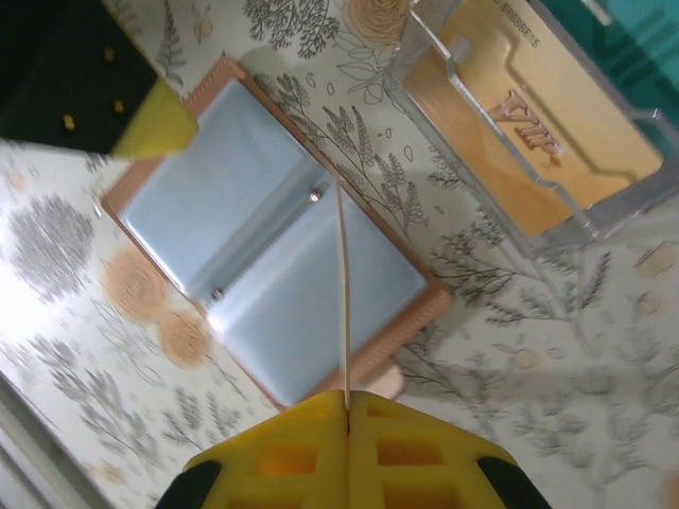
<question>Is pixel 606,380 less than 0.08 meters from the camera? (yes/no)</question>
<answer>No.</answer>
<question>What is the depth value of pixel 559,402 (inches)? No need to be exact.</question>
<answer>Approx. 7 inches.</answer>
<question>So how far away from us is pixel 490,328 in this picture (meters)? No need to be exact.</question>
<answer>Approx. 0.19 meters.</answer>
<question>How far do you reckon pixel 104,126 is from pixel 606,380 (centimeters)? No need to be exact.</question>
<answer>Approx. 23 centimeters.</answer>
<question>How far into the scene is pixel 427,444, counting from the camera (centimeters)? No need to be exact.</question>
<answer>Approx. 7 centimeters.</answer>
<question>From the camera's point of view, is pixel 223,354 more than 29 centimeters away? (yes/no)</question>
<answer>No.</answer>
